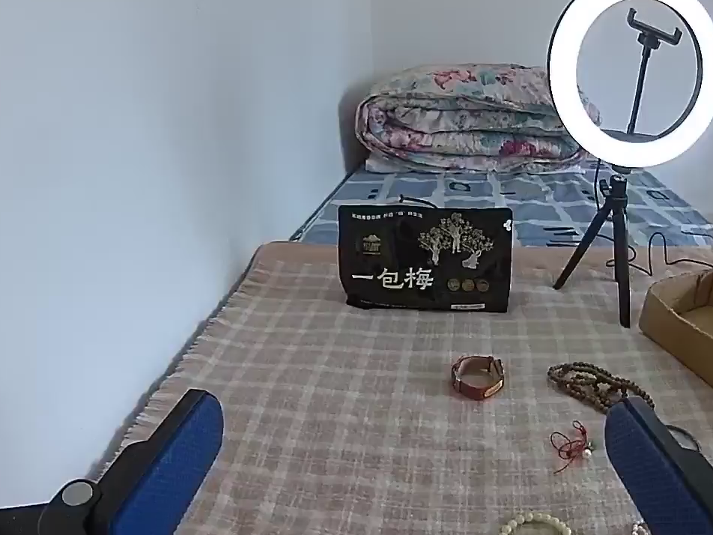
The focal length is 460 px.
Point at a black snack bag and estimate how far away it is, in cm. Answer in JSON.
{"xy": [410, 257], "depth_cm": 62.5}
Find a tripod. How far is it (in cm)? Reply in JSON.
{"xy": [614, 203], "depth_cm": 59.0}
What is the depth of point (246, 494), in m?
0.360
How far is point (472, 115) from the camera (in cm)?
132.4
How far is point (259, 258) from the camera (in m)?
0.785
